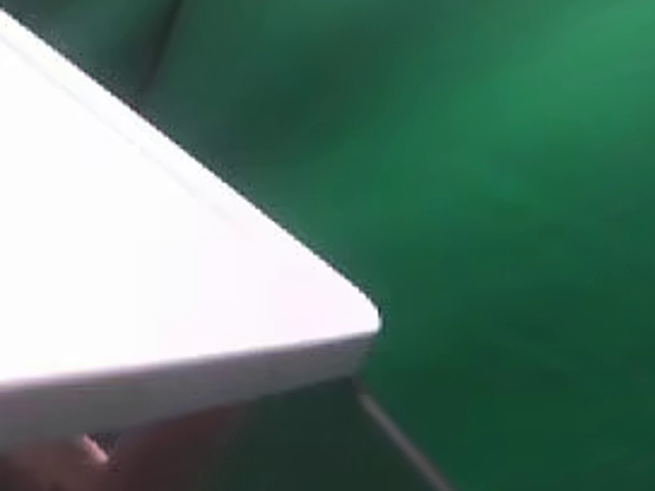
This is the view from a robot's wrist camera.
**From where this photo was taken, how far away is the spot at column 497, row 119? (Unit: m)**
0.458 m

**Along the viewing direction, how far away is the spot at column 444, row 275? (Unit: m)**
0.475 m

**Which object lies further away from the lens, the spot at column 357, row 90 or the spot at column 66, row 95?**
The spot at column 357, row 90

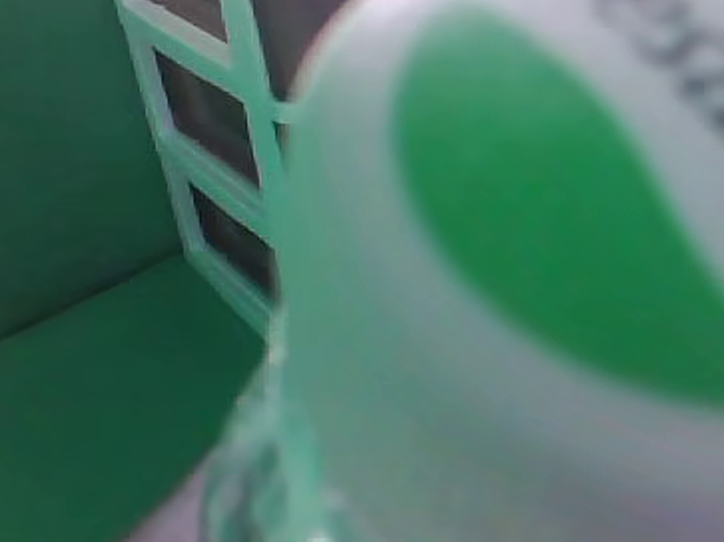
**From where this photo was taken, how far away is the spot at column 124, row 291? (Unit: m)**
0.727 m

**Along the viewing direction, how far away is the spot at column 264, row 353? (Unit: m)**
0.649 m

